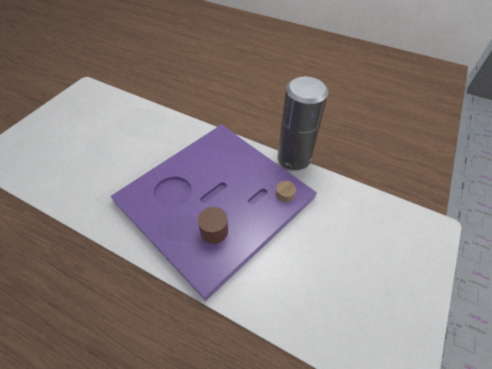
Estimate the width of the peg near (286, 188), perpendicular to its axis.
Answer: 2.7 cm
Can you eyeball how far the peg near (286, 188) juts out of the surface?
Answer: 1.4 cm
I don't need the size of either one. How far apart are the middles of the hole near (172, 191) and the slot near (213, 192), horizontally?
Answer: 5.7 cm
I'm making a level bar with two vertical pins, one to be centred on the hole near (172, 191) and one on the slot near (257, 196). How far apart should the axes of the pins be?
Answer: 11.9 cm
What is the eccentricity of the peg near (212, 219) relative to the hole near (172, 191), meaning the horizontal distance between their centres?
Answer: 8.9 cm
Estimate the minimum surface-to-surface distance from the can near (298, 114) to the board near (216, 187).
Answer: 0.9 cm
